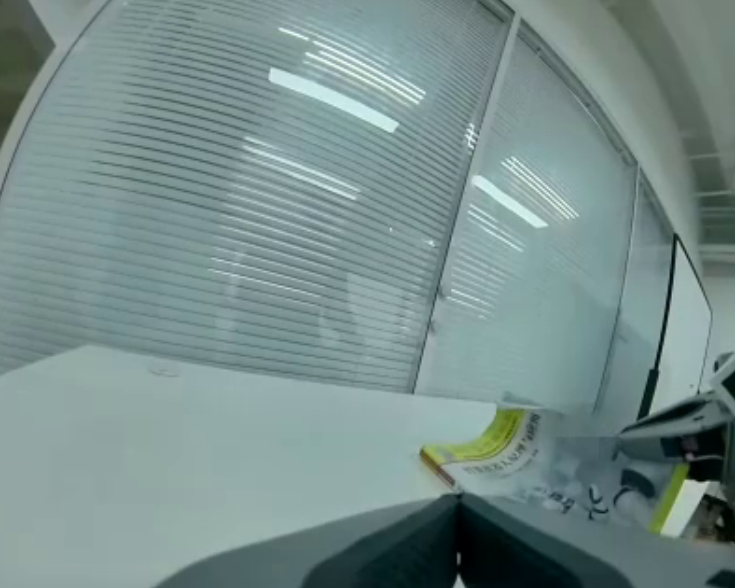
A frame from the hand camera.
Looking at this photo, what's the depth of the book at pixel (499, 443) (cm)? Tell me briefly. The book at pixel (499, 443) sits 31.2 cm from the camera.
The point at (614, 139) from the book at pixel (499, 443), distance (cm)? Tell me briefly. The distance separating the point at (614, 139) and the book at pixel (499, 443) is roughly 167.2 cm.
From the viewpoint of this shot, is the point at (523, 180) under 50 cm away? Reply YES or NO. NO
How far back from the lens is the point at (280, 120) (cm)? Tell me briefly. The point at (280, 120) has a depth from the camera of 62.1 cm.
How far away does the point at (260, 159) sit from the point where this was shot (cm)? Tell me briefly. Looking through the camera, the point at (260, 159) is about 60.9 cm away.
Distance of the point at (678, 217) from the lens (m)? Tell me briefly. The camera is separated from the point at (678, 217) by 1.365 m.
